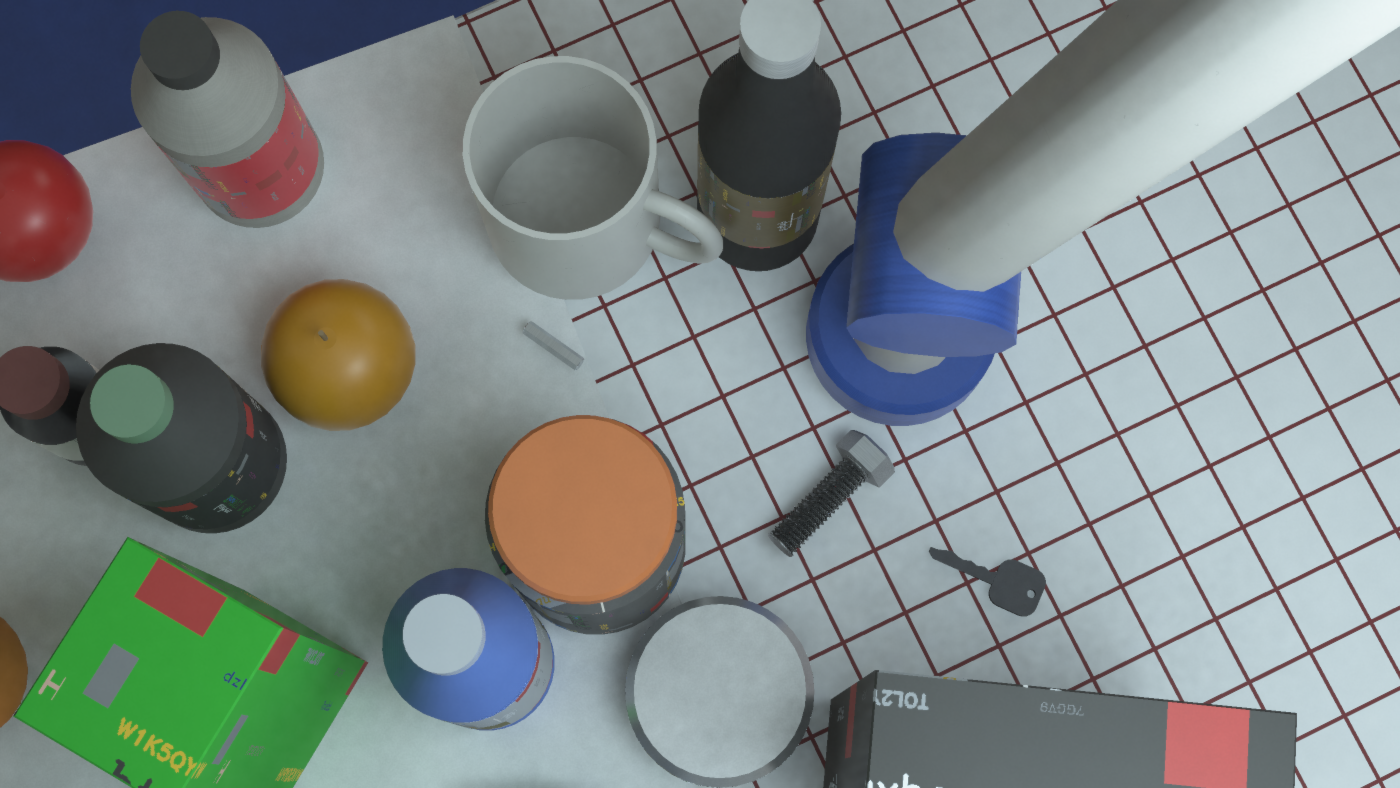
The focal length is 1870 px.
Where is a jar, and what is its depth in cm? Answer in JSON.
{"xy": [588, 523], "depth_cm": 75.8}
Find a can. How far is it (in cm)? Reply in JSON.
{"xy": [719, 691], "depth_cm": 83.6}
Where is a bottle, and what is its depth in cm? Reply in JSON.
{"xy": [768, 137], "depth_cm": 75.6}
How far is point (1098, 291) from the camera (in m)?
0.913
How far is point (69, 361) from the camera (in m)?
0.827
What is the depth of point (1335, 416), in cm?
90.1
